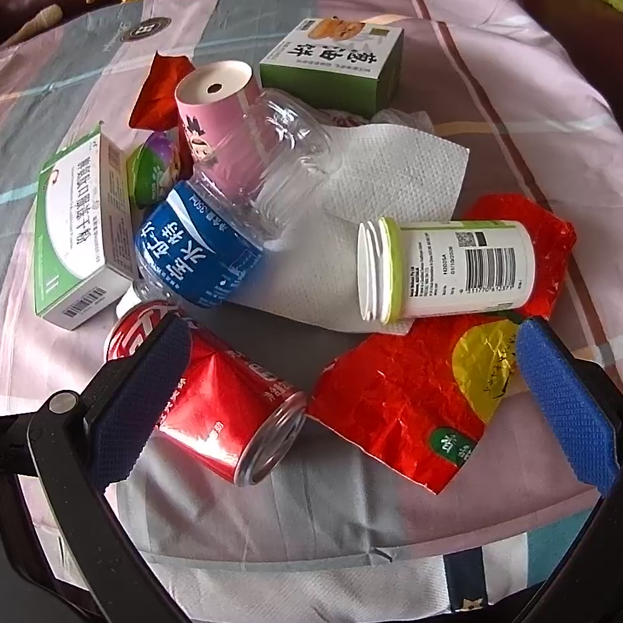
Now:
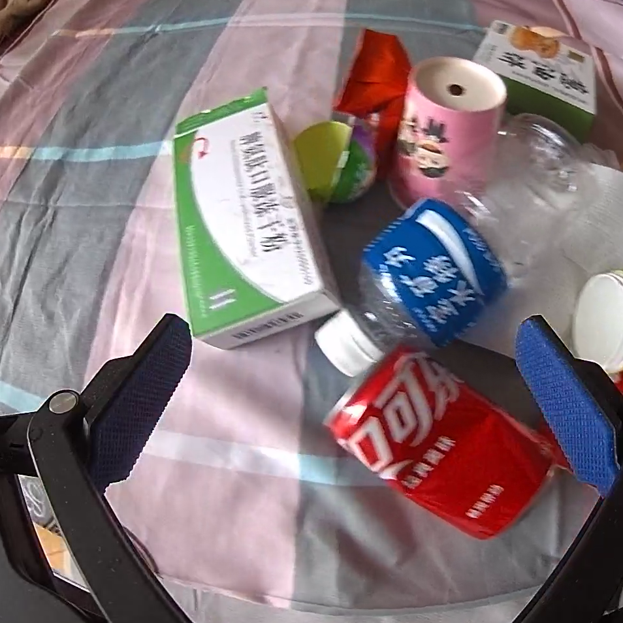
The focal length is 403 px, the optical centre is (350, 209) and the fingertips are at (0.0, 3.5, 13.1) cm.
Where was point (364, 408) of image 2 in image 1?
[117, 349]
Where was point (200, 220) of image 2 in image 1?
[46, 230]
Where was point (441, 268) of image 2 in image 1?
[172, 232]
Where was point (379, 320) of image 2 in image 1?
[147, 286]
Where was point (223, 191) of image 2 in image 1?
[62, 206]
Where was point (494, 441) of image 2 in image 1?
[215, 380]
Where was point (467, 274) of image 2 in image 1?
[193, 234]
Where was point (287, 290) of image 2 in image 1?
[86, 269]
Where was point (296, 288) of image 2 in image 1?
[91, 266]
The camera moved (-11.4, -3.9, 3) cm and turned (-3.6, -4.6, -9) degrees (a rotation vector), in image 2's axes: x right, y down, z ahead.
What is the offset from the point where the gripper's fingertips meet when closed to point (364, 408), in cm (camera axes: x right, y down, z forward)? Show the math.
In image 1: (117, 349)
Lens distortion: too large to triangulate
Depth by eye ≈ 14.6 cm
Right of the camera ≈ 0.6 cm
Down from the camera ≈ 7.9 cm
Offset = (right, down, depth) - fingertips = (0.6, 7.9, 14.6) - (0.0, 3.5, 13.1) = (0.6, 4.4, 1.5) cm
If I closed now, would that point be between the fingertips? no
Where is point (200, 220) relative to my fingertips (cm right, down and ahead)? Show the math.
In image 1: (46, 230)
Lens distortion: too large to triangulate
Depth by eye ≈ 21.3 cm
Right of the camera ≈ -8.3 cm
Down from the camera ≈ 0.6 cm
Offset = (right, down, depth) - fingertips = (-8.3, 0.6, 21.3) - (0.0, 3.5, 13.1) = (-8.3, -2.9, 8.2) cm
If I closed now, would that point be between the fingertips? no
